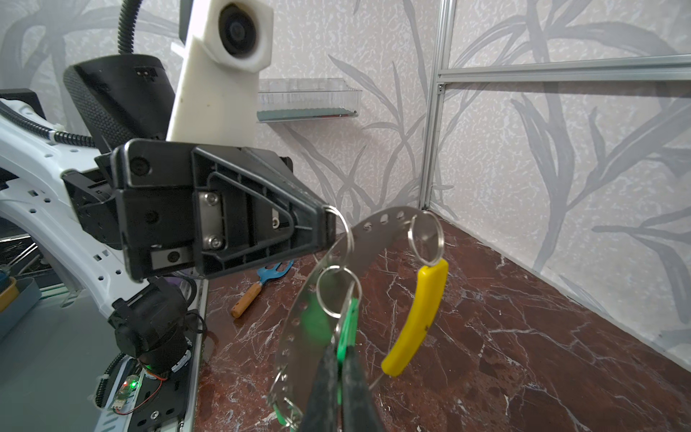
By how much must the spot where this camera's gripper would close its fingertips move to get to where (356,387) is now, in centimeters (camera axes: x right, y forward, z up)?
(0.7, -2.5, 0.5)

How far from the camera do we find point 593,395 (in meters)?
0.348

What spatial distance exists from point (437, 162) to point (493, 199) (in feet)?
0.732

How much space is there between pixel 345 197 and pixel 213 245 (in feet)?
2.235

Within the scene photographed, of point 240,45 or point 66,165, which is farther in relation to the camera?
point 66,165

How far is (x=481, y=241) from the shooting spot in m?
0.675

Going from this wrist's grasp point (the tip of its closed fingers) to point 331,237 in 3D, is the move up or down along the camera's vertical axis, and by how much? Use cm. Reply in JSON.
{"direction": "up", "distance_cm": 4.3}

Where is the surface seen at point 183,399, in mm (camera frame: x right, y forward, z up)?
(-230, 364, -255)

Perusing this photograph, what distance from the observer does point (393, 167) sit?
32.31 inches

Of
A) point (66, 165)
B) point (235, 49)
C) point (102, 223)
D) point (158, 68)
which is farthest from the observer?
point (66, 165)

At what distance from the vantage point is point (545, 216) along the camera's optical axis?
550mm

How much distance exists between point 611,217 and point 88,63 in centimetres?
73.1

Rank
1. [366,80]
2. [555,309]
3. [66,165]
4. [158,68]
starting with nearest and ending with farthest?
[158,68] → [66,165] → [555,309] → [366,80]

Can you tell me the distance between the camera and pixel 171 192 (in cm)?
12.6

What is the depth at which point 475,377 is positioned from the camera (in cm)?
37.6

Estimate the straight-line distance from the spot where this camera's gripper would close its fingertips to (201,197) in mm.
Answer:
94

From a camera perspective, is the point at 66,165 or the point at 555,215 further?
the point at 555,215

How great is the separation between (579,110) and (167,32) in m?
0.821

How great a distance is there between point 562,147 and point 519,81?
15.7cm

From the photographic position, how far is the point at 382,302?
1.679 ft

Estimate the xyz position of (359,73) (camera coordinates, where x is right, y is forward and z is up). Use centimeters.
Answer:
(6.2, 66.0, 36.5)

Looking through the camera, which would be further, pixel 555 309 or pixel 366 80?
pixel 366 80

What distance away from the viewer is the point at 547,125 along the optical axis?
1.681 ft

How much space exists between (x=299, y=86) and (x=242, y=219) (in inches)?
22.46

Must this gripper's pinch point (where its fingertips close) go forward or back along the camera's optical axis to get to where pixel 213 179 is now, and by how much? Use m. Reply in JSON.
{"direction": "forward", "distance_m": 0.026}

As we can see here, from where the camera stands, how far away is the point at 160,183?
11.6 centimetres

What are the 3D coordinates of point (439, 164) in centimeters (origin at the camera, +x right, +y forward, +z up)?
(34.5, 81.6, 16.6)
